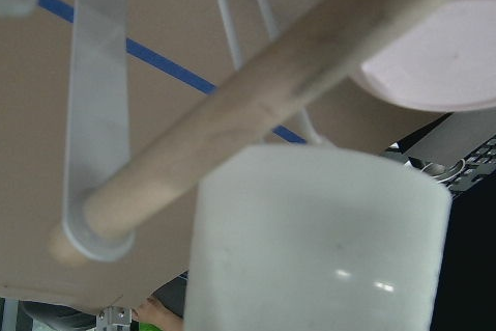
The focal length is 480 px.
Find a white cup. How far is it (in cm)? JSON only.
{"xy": [316, 254], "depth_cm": 10.1}
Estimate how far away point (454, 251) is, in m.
0.46
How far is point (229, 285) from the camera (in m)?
0.11
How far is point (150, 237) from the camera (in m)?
0.49
